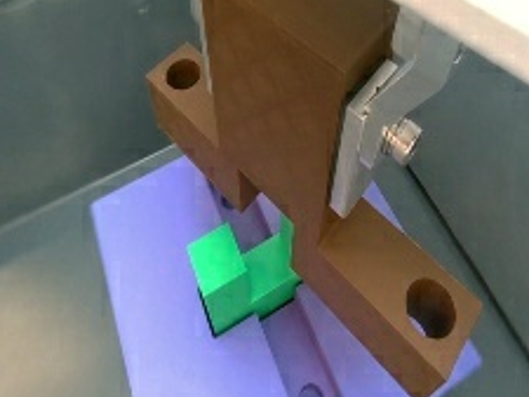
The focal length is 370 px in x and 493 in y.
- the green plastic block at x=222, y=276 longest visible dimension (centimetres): 6.1
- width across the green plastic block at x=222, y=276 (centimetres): 3.0
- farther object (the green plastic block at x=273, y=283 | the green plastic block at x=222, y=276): green plastic block at x=273, y=283
